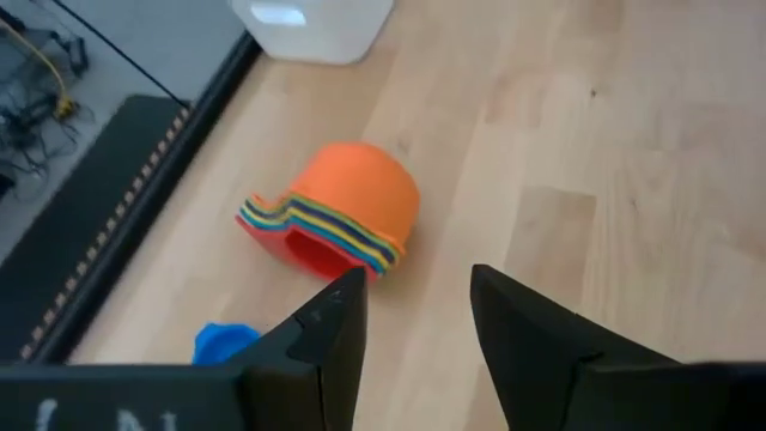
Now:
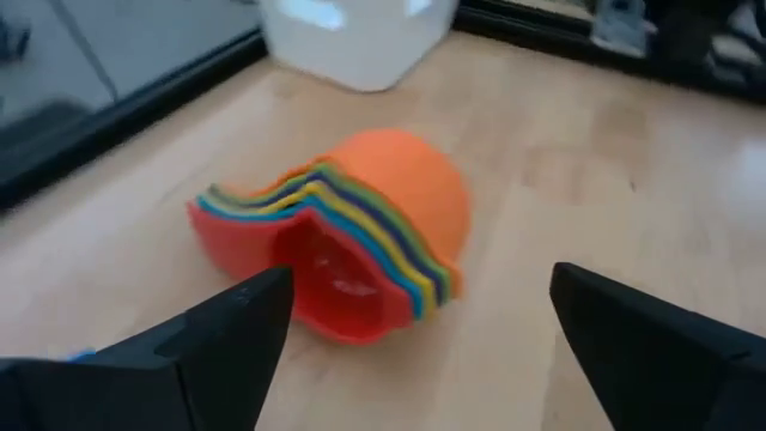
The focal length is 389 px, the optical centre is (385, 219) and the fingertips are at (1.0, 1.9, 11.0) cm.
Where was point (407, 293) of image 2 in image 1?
[367, 263]
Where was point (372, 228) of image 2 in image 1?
[335, 229]
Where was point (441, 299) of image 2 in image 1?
[390, 260]
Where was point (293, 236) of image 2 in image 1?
[298, 235]
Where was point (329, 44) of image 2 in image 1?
[303, 37]
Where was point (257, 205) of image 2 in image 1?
[272, 216]
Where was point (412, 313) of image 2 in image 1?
[374, 272]
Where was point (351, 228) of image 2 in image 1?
[322, 232]
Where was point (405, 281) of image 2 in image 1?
[364, 257]
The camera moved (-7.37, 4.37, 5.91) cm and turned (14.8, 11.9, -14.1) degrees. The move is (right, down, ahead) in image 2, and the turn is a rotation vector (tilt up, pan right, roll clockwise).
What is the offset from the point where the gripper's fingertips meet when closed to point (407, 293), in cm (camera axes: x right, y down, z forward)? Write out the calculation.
Same point in image 1: (367, 263)
Lens distortion: small
With the camera's turn undone = (367, 263) rotated by (-14.8, -11.9, 14.1) degrees = (256, 356)
Parallax in x = 256 − 407 = -151 px
Pixels from centre = 256 − 385 = -129 px
Depth = (focal length × move right − pixels from centre × move ahead) ÷ parallax = (389 × (-7.37) − (-129) × 5.91) ÷ (-151) = (-2866.93 − (-762.39)) ÷ (-151) = -2104.54 ÷ (-151) = 13.9 cm
Right of the camera = (x − centre x) × depth ÷ focal length = (407 − 385) × 13.9 ÷ 389 = 0.8 cm
Down from the camera = (y − centre y) × depth ÷ focal length = (293 − 219) × 13.9 ÷ 389 = 2.6 cm
Offset = (right, down, depth) − fingertips = (0.8, 2.6, 13.9) − (1.0, 1.9, 11.0) = (-0.2, 0.7, 2.9) cm
Between the fingers? no
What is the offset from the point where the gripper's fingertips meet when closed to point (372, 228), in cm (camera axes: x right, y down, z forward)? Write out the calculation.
Same point in image 1: (335, 229)
Lens distortion: small
With the camera's turn undone = (335, 229) rotated by (-14.8, -11.9, 14.1) degrees = (232, 311)
Parallax in x = 232 − 372 = -140 px
Pixels from centre = 232 − 385 = -153 px
Depth = (focal length × move right − pixels from centre × move ahead) ÷ parallax = (389 × (-7.37) − (-153) × 5.91) ÷ (-140) = (-2866.93 − (-904.23)) ÷ (-140) = -1962.7 ÷ (-140) = 14.0 cm
Right of the camera = (x − centre x) × depth ÷ focal length = (372 − 385) × 14.0 ÷ 389 = -0.5 cm
Down from the camera = (y − centre y) × depth ÷ focal length = (228 − 219) × 14.0 ÷ 389 = 0.3 cm
Offset = (right, down, depth) − fingertips = (-0.5, 0.3, 14.0) − (1.0, 1.9, 11.0) = (-1.5, -1.6, 3.0) cm
Between the fingers? no
